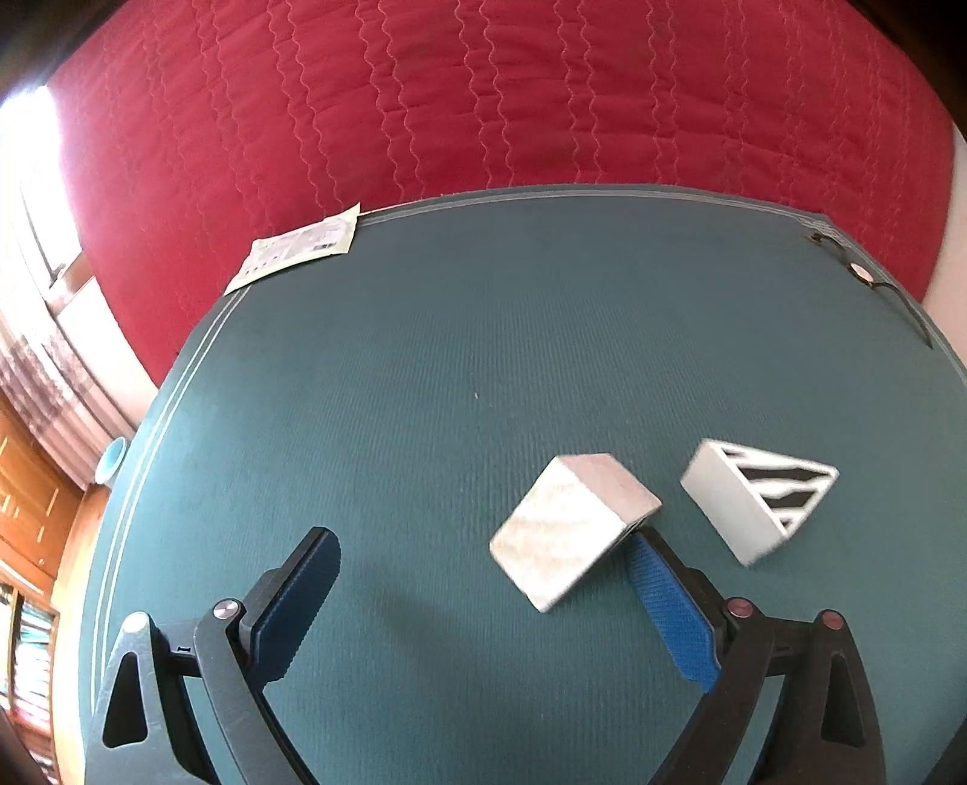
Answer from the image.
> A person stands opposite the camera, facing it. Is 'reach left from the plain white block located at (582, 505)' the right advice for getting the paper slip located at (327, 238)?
no
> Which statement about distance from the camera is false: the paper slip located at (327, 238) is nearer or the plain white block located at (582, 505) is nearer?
the paper slip is nearer
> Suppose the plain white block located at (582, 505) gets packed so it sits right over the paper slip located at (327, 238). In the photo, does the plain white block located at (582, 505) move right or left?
left
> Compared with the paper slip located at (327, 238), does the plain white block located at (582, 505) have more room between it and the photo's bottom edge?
no
